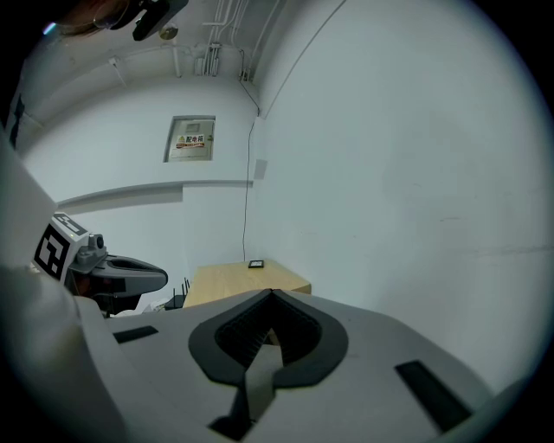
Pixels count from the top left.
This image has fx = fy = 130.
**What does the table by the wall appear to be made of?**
Its top appears to be made of light-coloured wood.

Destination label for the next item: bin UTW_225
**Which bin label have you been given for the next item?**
UTW_225

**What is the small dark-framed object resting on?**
It is resting on the table near the wall.

**Which is nearer in depth, the surface at (202, 293) or the surface at (174, 147)?**
Should be the surface at (202, 293).

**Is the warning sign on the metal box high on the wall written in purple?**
No, the sign on that box is mostly yellow and red, not purple.

